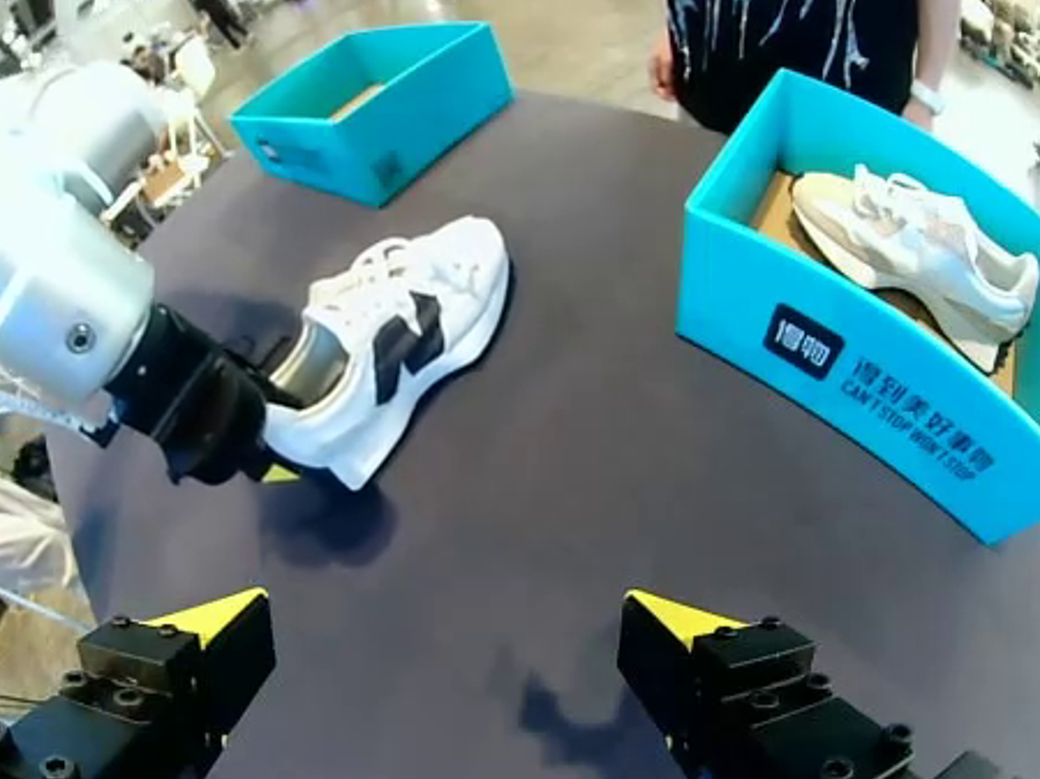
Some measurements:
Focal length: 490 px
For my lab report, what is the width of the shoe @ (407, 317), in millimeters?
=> 129
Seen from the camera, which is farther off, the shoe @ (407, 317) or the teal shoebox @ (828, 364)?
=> shoe
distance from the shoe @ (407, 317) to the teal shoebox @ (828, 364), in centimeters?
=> 32.2
